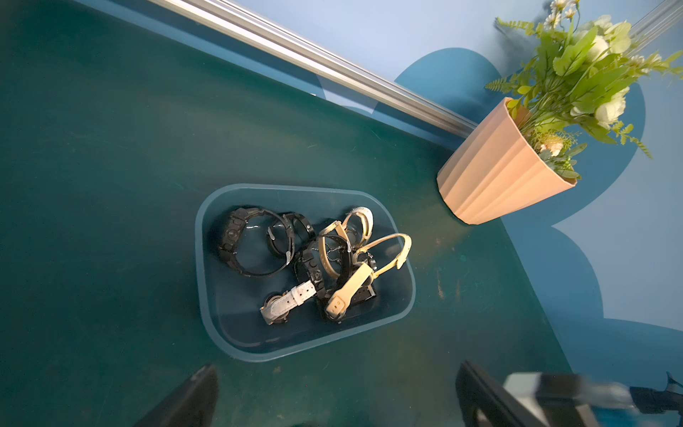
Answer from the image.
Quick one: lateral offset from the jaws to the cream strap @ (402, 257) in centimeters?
Right: 7.8 cm.
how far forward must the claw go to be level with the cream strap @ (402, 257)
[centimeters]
~17.9 cm.
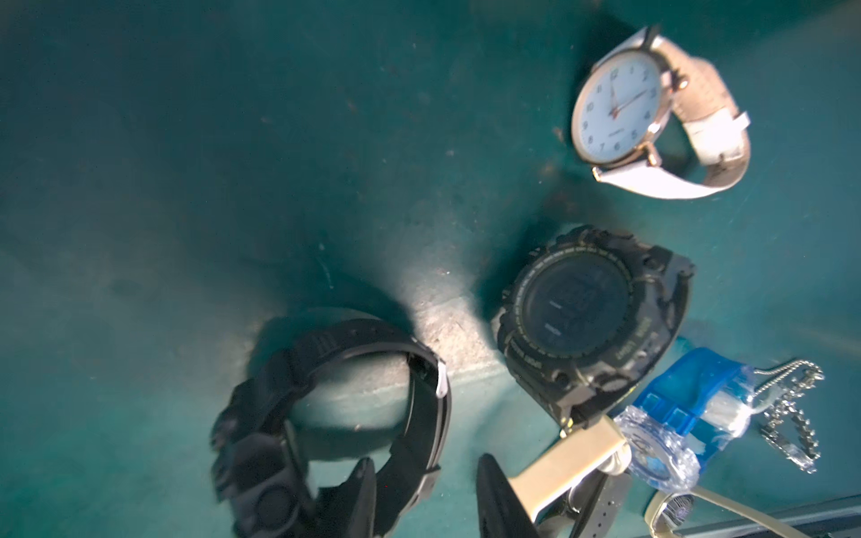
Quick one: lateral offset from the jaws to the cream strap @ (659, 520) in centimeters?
Right: 15.9 cm.
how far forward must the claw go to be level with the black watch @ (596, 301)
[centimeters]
~2.0 cm.
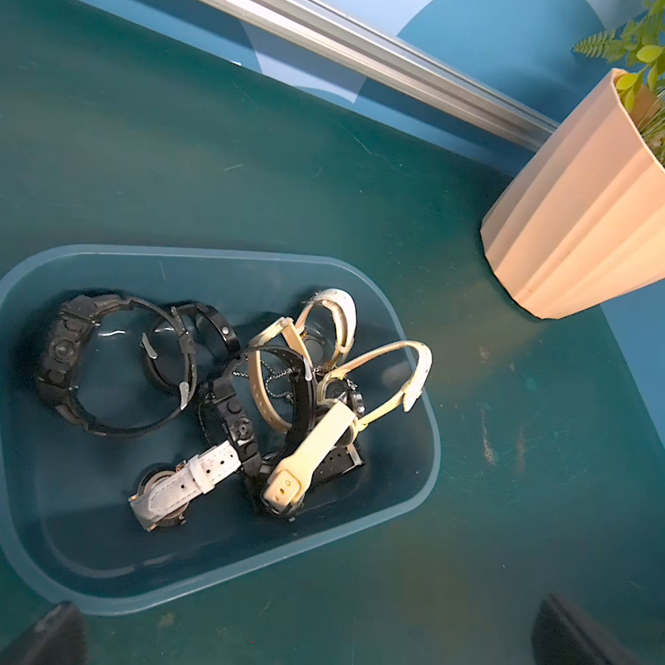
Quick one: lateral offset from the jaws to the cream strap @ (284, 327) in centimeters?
Left: 1.7 cm.
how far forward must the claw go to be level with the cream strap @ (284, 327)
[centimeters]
~20.8 cm.
